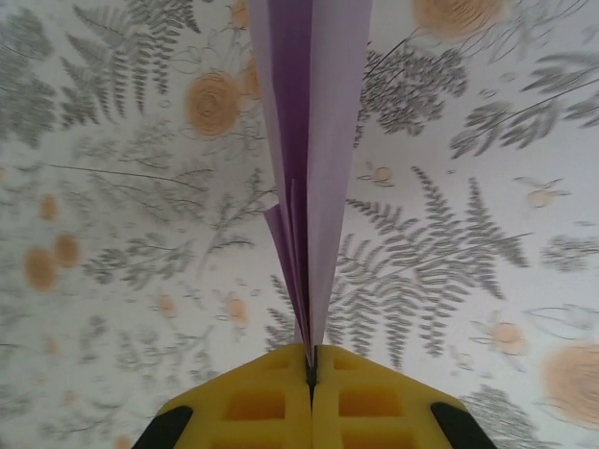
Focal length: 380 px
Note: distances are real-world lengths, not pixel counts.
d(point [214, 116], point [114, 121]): 8.6 centimetres
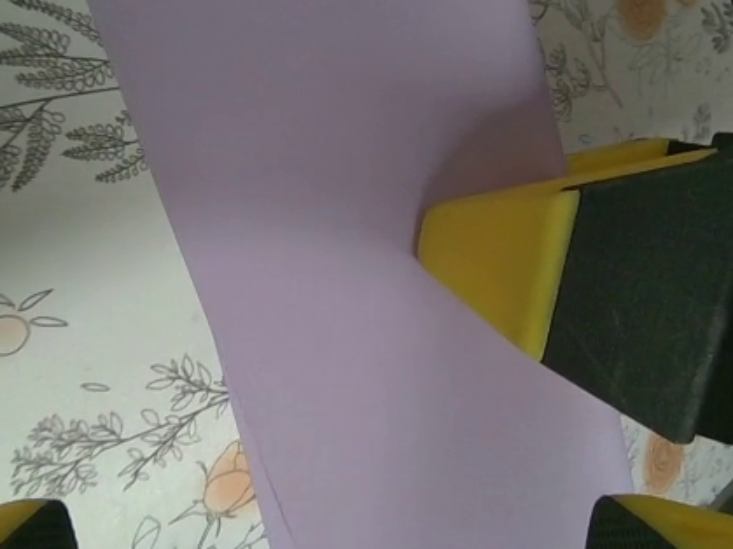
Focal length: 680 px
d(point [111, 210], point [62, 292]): 1.9 centimetres
